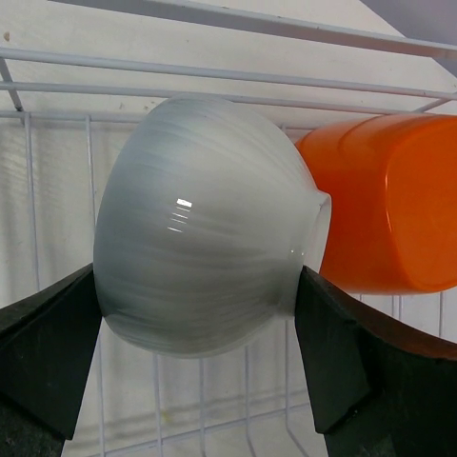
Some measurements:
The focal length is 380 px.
Q: Do you need to move left to be aligned with the plain orange-red bowl at (416, 185)? Yes or no?
A: No
Q: I need the approach-axis distance from the fingertips to the plain orange-red bowl at (416, 185). [centimetres] Round it. Number only.
A: 5
Q: Current distance from fingertips to the dish rack at (205, 423) (centimetres)? Round it. Number only.
A: 16
Q: Is the fingertip distance to the white bowl at (215, 214) shorter than 2 cm? Yes or no?
A: No
